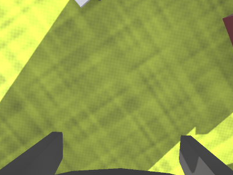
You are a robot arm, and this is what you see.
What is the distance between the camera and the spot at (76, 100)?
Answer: 13.2 centimetres
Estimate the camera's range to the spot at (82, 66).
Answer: 12.9 centimetres
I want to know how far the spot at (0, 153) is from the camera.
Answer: 13.8 centimetres
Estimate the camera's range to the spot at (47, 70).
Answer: 13.0 centimetres
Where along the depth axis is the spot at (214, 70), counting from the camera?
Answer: 12.8 centimetres
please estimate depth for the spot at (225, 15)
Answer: 12.3 centimetres
